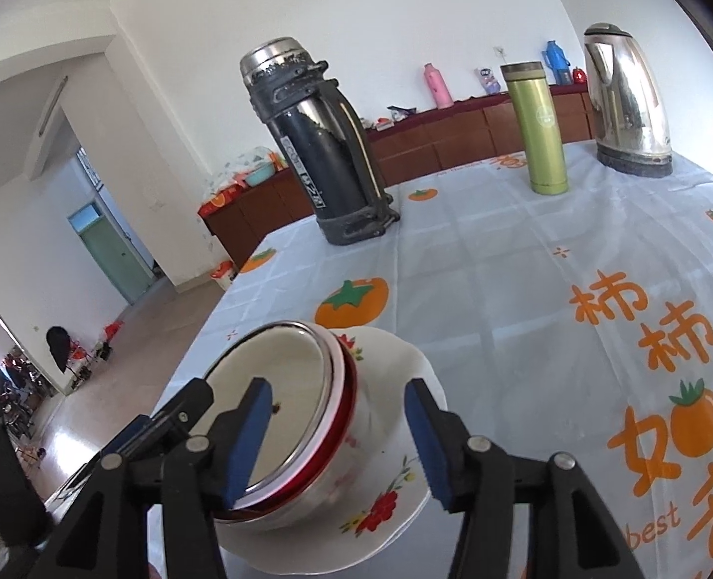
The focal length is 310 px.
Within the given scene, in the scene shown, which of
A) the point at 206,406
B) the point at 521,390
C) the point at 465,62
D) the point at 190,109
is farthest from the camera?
the point at 190,109

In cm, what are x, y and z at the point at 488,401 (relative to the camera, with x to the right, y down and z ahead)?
(8.8, 7.2, 17.9)

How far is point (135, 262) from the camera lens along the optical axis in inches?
197.49

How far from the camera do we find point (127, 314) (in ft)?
14.525

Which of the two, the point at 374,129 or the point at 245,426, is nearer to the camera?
the point at 245,426

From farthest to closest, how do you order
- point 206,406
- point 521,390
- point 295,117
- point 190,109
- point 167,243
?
point 167,243
point 190,109
point 295,117
point 521,390
point 206,406

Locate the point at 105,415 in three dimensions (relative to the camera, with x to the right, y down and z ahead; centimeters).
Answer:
(-238.7, 118.1, 200.1)

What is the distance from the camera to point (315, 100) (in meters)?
0.346

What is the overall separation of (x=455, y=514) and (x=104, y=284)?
6.227 meters

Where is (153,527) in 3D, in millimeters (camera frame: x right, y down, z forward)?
(-184, 219, 169)

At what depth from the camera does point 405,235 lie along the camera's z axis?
1.341 ft

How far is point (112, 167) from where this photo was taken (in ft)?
8.536

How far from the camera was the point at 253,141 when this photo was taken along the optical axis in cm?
238.4

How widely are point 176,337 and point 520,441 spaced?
3073 millimetres

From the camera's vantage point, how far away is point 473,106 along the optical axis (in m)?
1.657

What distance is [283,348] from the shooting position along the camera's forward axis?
0.571 ft

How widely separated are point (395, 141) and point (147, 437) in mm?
2104

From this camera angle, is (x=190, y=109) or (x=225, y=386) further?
(x=190, y=109)

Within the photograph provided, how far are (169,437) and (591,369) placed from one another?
0.788 feet

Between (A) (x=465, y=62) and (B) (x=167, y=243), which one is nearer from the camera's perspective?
(A) (x=465, y=62)

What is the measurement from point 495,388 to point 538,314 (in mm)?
77

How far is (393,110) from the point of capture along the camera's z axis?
2.001 meters

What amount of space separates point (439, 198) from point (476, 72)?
6.922 ft
